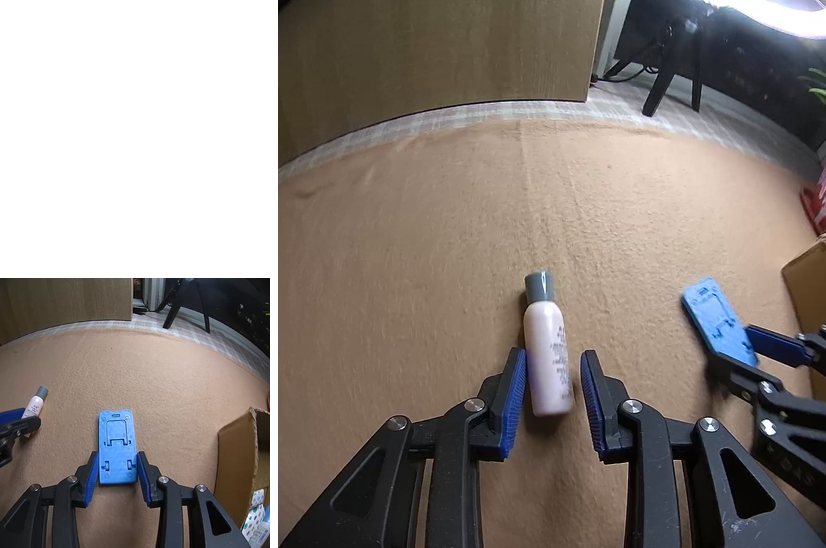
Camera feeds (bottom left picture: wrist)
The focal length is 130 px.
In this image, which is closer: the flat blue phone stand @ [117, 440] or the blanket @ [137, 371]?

the flat blue phone stand

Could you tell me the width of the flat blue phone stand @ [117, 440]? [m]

roughly 0.035 m

